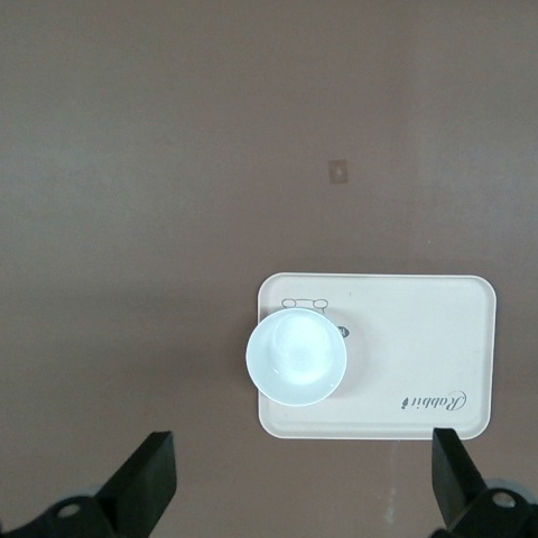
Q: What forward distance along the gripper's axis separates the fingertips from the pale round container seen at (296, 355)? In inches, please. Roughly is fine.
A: Approximately 15 inches.
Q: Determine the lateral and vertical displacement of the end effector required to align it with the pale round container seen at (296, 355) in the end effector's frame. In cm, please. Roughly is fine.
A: Left: 4 centimetres, down: 8 centimetres.
